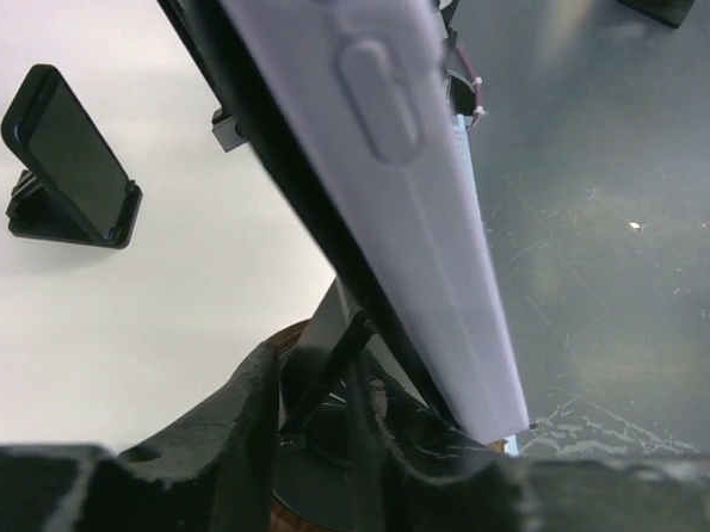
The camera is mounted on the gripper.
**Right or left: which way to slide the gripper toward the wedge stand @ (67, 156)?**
Confirmed: left.

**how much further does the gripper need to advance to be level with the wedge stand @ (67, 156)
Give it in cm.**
25.4cm forward.

